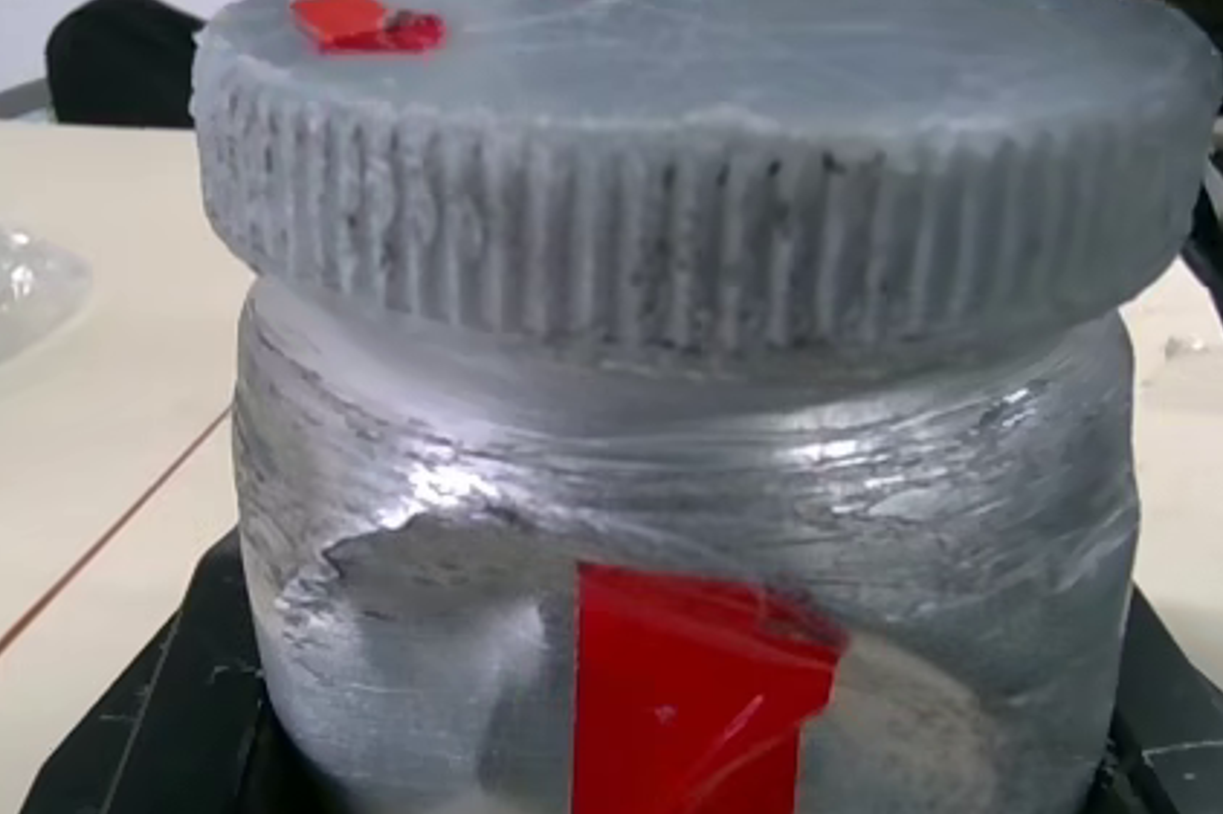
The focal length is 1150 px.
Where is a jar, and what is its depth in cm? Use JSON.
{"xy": [676, 687], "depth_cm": 5.5}
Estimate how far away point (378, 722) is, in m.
0.06
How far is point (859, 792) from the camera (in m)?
0.06
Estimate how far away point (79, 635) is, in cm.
29.7
